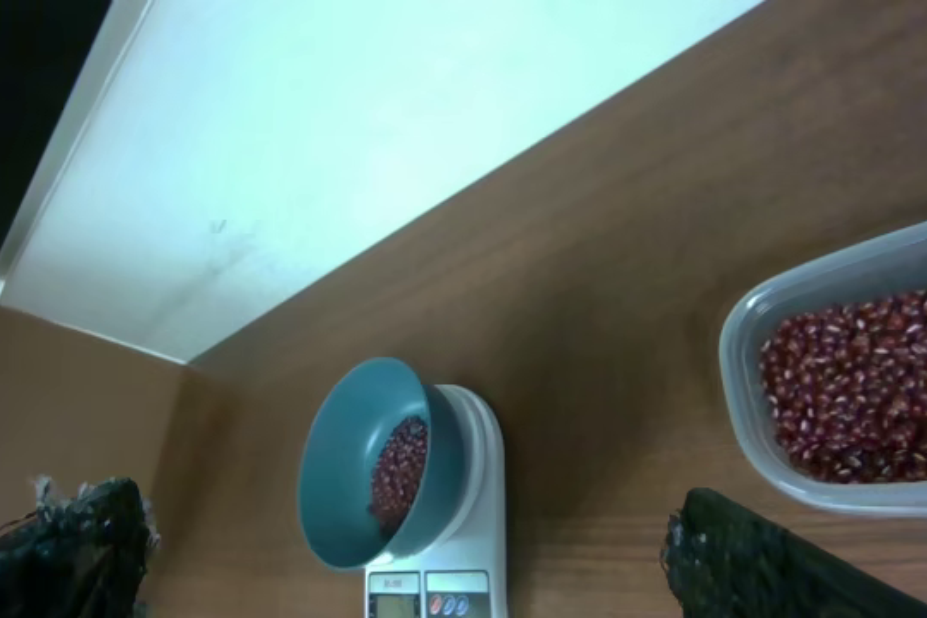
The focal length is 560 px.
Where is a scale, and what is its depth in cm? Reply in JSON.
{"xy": [438, 582], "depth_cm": 44.0}
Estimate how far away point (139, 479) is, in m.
1.071
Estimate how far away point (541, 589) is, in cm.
39.6
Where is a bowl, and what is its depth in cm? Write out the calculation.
Pixel: (380, 395)
Endpoints: (381, 359), (381, 555)
Span in the image = 555 - 359 = 196 px
Actual span ≈ 16.1 cm
Distance from the camera = focal length × actual span / span in the image = 560 × 16.1 / 196 = 46.0 cm
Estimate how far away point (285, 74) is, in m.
0.552
